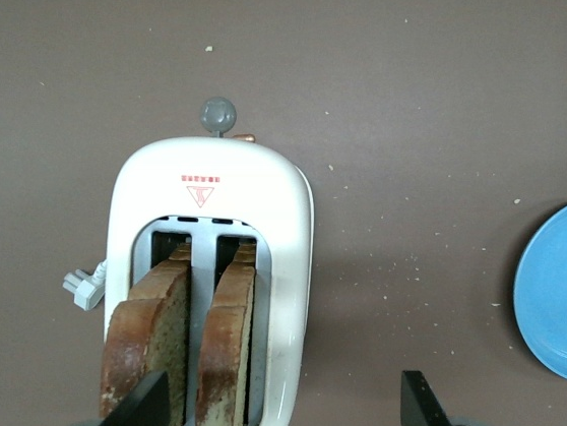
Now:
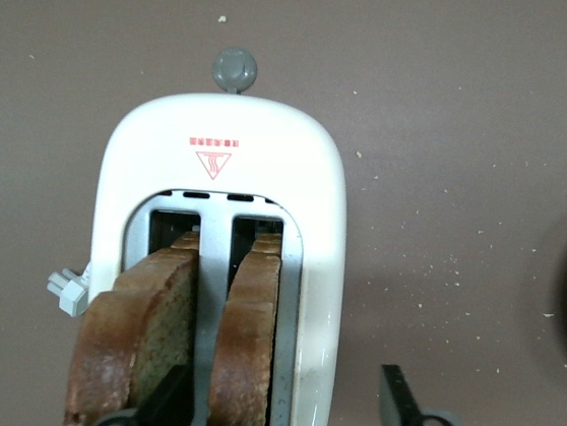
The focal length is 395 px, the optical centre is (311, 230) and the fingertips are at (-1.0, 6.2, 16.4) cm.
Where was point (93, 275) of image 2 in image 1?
[108, 281]
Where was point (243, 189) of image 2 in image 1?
[224, 215]
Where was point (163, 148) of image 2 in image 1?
[160, 184]
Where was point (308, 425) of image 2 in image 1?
[279, 396]
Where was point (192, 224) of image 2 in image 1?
[185, 236]
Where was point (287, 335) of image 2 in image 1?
[261, 326]
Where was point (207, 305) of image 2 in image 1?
[198, 304]
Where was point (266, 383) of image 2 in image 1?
[237, 365]
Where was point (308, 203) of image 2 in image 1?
[275, 225]
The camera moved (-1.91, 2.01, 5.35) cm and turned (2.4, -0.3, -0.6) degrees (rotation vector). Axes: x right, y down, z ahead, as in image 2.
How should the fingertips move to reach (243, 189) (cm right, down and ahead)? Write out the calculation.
Same point in image 1: (224, 215)
Lens distortion: small
With the camera's turn undone = (224, 215) rotated by (-2.4, 0.3, 0.6) degrees = (226, 231)
Shift in y = 231 - 189 = 42 px
Pixels from centre = 231 - 230 = 1 px
Depth = (focal length * move down - pixels from centre * move ahead) / shift = (395 * 2.01 - 1 * 5.35) / 42 = (793.95 - 5.35) / 42 = 788.6 / 42 = 18.8 cm
Right of the camera = (x - centre x) * depth / focal length = (243 - 311) * 18.8 / 395 = -3.2 cm
Down from the camera = (y - centre y) * depth / focal length = (189 - 230) * 18.8 / 395 = -2.0 cm
From the fingertips = (right, down, depth) - fingertips = (-3.2, -2.0, 18.8) - (-1.0, 6.2, 16.4) = (-2.2, -8.2, 2.4) cm
If I closed now, would that point be between the fingertips? no
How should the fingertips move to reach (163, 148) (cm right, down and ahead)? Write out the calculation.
Same point in image 1: (160, 184)
Lens distortion: small
With the camera's turn undone = (160, 184) rotated by (-2.4, 0.3, 0.6) degrees = (163, 199)
Shift in y = 199 - 148 = 51 px
Pixels from centre = 199 - 230 = -31 px
Depth = (focal length * move down - pixels from centre * move ahead) / shift = (395 * 2.01 - (-31) * 5.35) / 51 = (793.95 - (-165.85)) / 51 = 959.8 / 51 = 18.8 cm
Right of the camera = (x - centre x) * depth / focal length = (163 - 311) * 18.8 / 395 = -7.0 cm
Down from the camera = (y - centre y) * depth / focal length = (148 - 230) * 18.8 / 395 = -3.9 cm
From the fingertips = (right, down, depth) - fingertips = (-7.0, -3.9, 18.8) - (-1.0, 6.2, 16.4) = (-6.0, -10.1, 2.4) cm
If I closed now, would that point be between the fingertips? no
